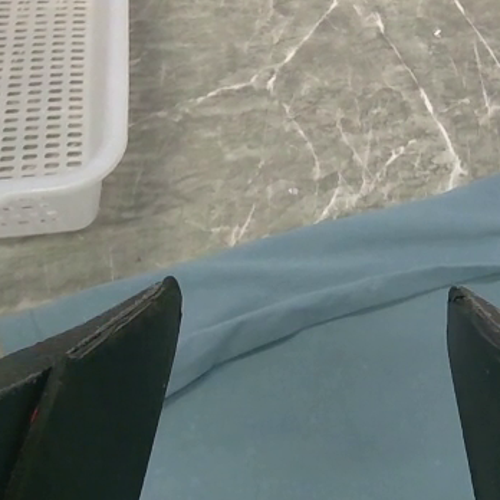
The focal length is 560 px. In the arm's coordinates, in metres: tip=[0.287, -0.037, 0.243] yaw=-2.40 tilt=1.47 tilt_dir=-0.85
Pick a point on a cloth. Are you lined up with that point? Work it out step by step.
Cloth: pixel (312, 456)
Spot straight below the gripper: (272, 468)
Error right in the image ≈ 0.024 m
Error up in the image ≈ 0.008 m
Image right, in the arm's axes = (cos(yaw), sin(yaw)) = (cos(-2.40), sin(-2.40)) = (-0.737, -0.675)
Image up, in the arm's axes = (-sin(yaw), cos(yaw)) = (0.675, -0.737)
Move = error right × image right + error up × image up = 0.024 × (-0.737, -0.675) + 0.008 × (0.675, -0.737) = (-0.012, -0.022) m
Target = tip + move = (0.287, -0.037) + (-0.012, -0.022) = (0.275, -0.059) m
Distance to move = √((-0.012)² + (-0.022)²) = 0.025 m
Lined up (within 0.02 m)? 0.025 ≥ 0.02, so no
